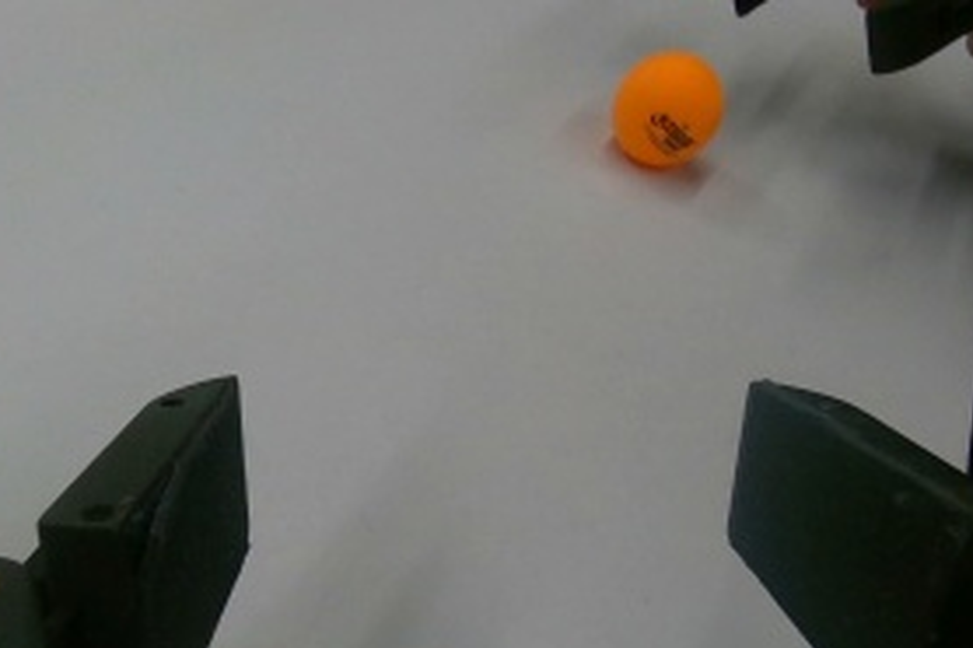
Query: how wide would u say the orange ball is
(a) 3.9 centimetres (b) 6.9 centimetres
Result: (a)
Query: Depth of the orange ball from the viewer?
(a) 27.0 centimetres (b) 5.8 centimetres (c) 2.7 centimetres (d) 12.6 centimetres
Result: (a)
